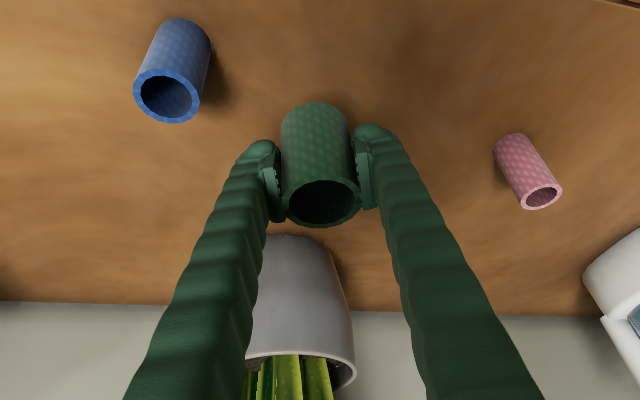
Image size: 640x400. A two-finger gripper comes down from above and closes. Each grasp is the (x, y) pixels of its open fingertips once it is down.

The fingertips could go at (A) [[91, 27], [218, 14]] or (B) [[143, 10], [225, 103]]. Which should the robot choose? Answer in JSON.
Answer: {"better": "B", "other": "slips"}

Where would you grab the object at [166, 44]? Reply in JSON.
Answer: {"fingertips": [[125, 48], [222, 88]]}

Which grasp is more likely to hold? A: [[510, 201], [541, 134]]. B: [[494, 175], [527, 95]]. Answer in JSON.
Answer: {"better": "A", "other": "finger_hits_object"}

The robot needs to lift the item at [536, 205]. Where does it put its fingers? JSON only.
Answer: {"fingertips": [[494, 186], [557, 154]]}

